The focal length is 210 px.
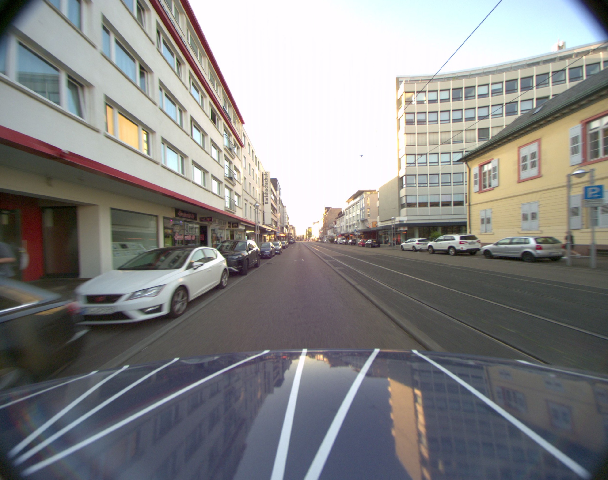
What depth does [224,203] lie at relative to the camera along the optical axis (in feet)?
62.8

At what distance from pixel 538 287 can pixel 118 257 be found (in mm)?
14590

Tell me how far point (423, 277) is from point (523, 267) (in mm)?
7099

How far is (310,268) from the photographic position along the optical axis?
1216 cm

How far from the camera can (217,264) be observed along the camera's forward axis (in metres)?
6.75

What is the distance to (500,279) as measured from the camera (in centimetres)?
764

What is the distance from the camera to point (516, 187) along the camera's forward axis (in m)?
16.0

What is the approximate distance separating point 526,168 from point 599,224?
5635mm

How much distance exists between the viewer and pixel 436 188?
108 ft

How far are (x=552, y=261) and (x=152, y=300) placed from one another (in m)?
18.2

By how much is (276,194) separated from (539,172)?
55311mm

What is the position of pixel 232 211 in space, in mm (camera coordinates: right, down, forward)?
(-7067, -3009, 20730)

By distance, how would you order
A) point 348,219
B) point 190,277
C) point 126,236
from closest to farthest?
point 190,277 < point 126,236 < point 348,219

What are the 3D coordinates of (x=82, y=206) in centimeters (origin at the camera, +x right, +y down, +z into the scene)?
(-694, -113, 666)

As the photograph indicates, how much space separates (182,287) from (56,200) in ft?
16.4

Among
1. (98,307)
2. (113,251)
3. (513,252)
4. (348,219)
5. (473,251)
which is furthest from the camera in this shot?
(348,219)

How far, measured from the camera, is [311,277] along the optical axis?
9293mm

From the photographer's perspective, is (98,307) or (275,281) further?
(275,281)

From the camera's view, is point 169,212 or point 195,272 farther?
point 169,212

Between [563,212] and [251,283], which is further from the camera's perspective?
[563,212]

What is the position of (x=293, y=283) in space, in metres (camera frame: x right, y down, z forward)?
(-0.47, 1.60, 8.25)

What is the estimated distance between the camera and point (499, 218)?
1747 cm

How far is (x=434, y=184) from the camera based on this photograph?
115 feet
